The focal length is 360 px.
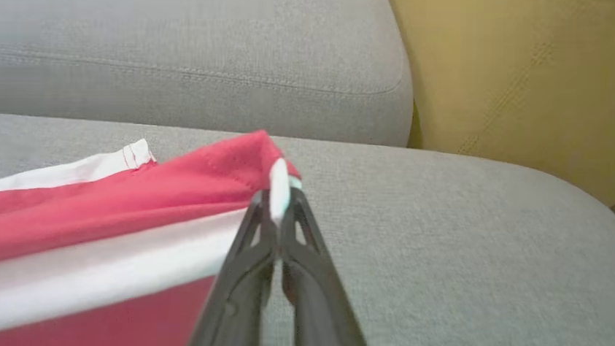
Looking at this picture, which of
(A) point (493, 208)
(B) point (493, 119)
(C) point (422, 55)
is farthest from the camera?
(C) point (422, 55)

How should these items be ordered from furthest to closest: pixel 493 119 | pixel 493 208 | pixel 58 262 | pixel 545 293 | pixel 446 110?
pixel 446 110 > pixel 493 119 > pixel 493 208 > pixel 545 293 > pixel 58 262

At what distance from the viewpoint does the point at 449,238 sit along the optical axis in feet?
0.813

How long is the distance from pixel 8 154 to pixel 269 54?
0.253m

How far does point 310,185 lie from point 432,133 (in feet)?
0.926

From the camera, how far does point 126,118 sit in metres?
0.364

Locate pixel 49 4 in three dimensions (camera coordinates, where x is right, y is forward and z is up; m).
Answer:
(-0.275, 0.354, 0.181)

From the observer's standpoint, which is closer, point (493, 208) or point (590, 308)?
point (590, 308)

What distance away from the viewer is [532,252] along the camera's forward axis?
0.259 m

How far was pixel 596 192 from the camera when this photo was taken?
0.489 m

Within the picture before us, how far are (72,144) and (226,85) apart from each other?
16.8 cm

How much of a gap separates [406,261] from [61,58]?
37.0 cm

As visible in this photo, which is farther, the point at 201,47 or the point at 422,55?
the point at 422,55

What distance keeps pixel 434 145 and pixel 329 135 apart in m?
0.159

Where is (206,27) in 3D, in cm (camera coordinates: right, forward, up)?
(-10.8, 37.7, 15.7)

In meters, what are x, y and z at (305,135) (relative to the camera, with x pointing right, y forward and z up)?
(-0.003, 0.398, 0.041)

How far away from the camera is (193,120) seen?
0.374 meters

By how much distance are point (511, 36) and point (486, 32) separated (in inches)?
1.29

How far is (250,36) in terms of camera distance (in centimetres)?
38.5

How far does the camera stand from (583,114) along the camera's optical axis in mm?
381

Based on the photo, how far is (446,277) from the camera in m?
0.225

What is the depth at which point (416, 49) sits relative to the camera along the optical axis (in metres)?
0.520
